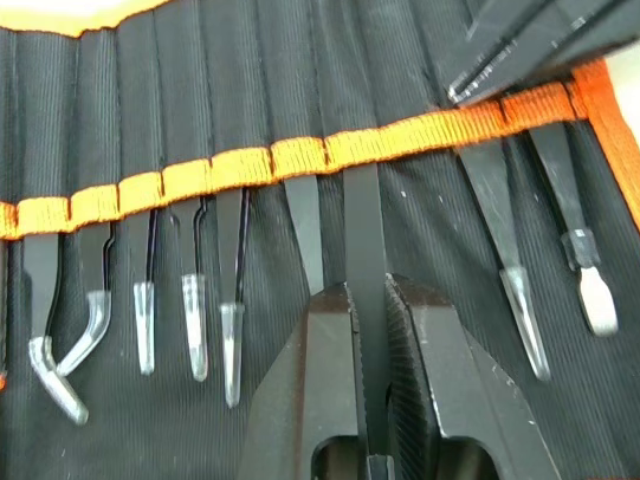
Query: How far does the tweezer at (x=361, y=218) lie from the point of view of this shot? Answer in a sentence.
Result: The camera is separated from the tweezer at (x=361, y=218) by 11.7 cm.
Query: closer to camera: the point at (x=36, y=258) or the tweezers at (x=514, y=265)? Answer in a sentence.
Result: Between the point at (x=36, y=258) and the tweezers at (x=514, y=265), the one closer to the camera is the tweezers at (x=514, y=265).
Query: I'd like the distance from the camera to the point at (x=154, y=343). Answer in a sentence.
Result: The point at (x=154, y=343) lies at roughly 12.1 cm from the camera.
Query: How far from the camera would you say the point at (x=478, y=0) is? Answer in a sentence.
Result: In camera coordinates, the point at (x=478, y=0) has a depth of 12.5 cm.
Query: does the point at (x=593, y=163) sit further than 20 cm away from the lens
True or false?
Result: false
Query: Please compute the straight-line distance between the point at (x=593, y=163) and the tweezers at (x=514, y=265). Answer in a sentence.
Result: The segment joining the point at (x=593, y=163) and the tweezers at (x=514, y=265) has a length of 3.2 cm.
